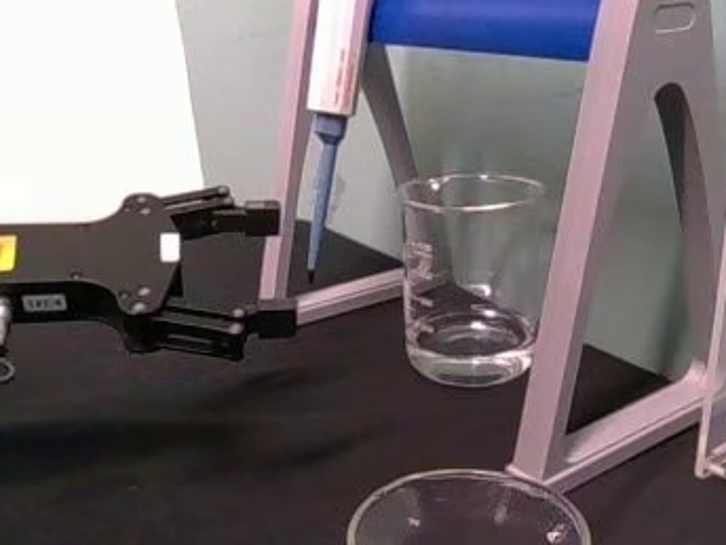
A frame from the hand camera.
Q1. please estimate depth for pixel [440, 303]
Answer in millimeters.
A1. From the lens, pixel [440, 303] is about 504mm away.

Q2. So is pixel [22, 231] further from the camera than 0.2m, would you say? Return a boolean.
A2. true

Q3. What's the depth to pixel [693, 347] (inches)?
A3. The depth of pixel [693, 347] is 19.3in.

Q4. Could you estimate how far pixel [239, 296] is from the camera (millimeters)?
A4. In camera coordinates, pixel [239, 296] has a depth of 687mm.

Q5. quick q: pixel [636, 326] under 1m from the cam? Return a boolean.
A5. true

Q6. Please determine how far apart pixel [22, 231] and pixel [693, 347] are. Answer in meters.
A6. Measured in 3D, the distance from pixel [22, 231] to pixel [693, 347] is 0.373m.

